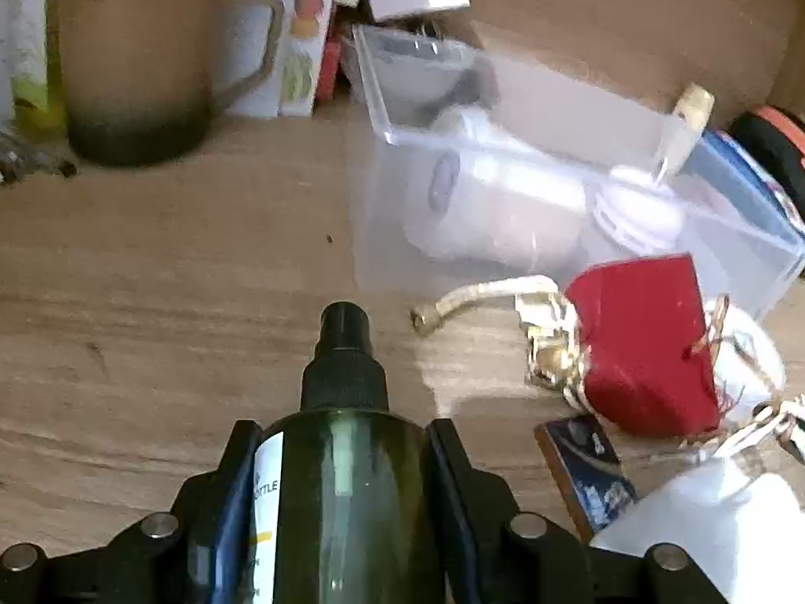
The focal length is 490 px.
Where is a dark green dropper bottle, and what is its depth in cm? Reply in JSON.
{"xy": [344, 575], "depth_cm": 7.3}
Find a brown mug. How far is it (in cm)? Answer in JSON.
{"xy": [138, 13], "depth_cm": 17.4}
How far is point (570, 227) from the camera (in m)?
0.17
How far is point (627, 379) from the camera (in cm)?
16.0
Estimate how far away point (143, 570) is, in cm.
6.3
